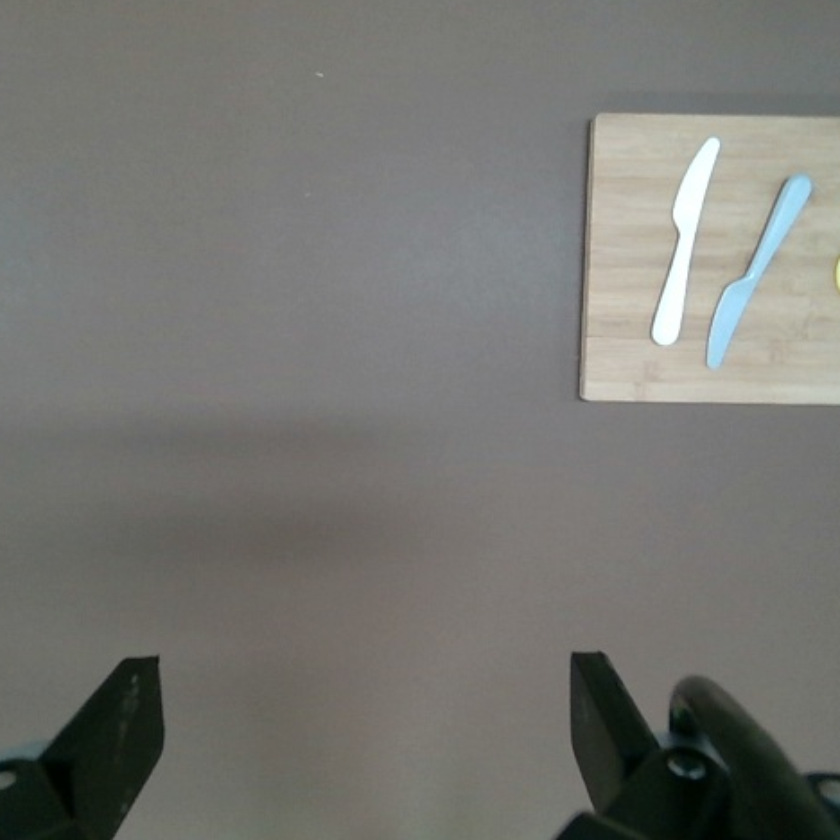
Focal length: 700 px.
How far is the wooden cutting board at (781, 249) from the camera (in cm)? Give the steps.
True span ≈ 24.0 cm
Edges: (779, 403), (784, 118)
Span in the image = √((784 − 779)² + (403 − 118)²) = 285 px
Distance from the camera = focal length × true span ÷ span in the image = 700 × 24.0 ÷ 285 = 58.9 cm
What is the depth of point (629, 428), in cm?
61.5
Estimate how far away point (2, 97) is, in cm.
57.8
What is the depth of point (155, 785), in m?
0.653
